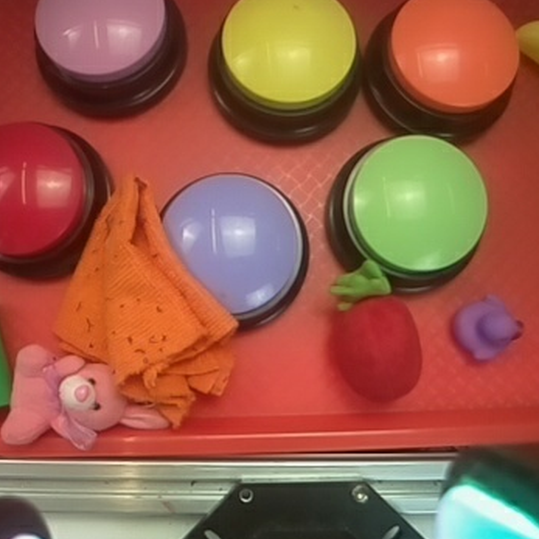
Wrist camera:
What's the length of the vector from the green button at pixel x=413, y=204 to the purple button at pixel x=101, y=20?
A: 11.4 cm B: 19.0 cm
B
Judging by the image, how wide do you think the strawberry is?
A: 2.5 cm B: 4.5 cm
B
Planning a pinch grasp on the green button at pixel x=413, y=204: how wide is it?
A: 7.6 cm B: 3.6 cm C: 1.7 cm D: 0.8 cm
A
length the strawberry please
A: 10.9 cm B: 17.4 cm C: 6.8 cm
C
